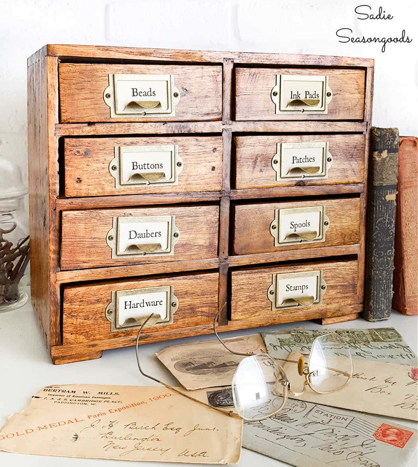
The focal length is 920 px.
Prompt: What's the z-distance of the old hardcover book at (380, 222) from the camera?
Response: 82.4 centimetres

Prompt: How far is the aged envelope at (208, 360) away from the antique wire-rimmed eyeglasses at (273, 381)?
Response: 7.9 centimetres

